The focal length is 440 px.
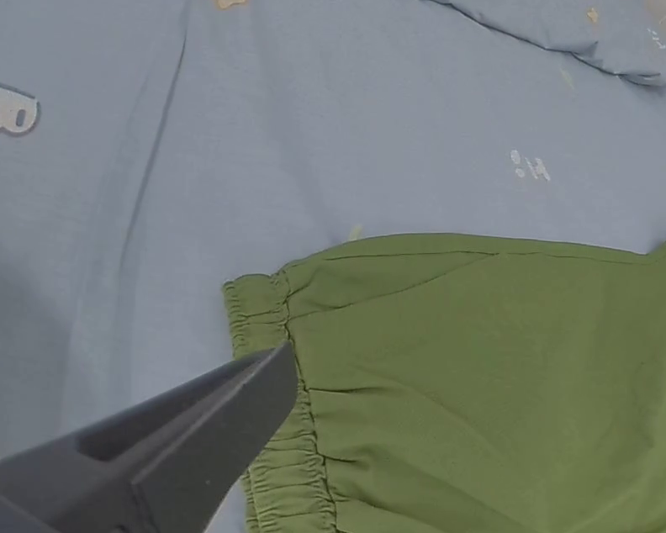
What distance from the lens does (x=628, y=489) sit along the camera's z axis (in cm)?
21.7

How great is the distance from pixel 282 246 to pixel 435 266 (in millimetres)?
93

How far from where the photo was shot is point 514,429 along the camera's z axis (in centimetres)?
22.5

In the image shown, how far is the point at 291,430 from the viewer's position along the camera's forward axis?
0.20 metres

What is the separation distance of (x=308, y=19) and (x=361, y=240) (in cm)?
20.7

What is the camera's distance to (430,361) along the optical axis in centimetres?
23.4

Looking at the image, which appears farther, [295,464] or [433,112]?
[433,112]

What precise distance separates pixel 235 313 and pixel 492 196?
0.728ft

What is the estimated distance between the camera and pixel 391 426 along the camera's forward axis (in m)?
0.20

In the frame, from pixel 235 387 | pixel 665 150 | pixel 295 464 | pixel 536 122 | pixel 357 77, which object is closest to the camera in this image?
pixel 235 387

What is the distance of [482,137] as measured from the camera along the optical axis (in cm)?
36.1

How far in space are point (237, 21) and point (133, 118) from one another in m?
0.12

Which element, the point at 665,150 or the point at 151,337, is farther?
the point at 665,150

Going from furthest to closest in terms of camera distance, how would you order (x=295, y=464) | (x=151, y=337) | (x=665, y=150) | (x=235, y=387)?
(x=665, y=150)
(x=151, y=337)
(x=295, y=464)
(x=235, y=387)

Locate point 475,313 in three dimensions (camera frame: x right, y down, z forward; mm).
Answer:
(84, 31, 263)

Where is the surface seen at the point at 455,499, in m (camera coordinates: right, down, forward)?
(0.047, 0.109, 0.194)

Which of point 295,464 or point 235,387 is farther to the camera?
point 295,464

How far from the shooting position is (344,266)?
250 millimetres

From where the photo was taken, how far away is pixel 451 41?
1.333 ft

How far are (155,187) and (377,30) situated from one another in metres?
0.25

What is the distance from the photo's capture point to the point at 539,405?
0.24 metres

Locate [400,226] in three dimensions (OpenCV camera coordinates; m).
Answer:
(0.044, -0.026, 0.294)

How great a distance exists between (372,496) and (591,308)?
0.21 m
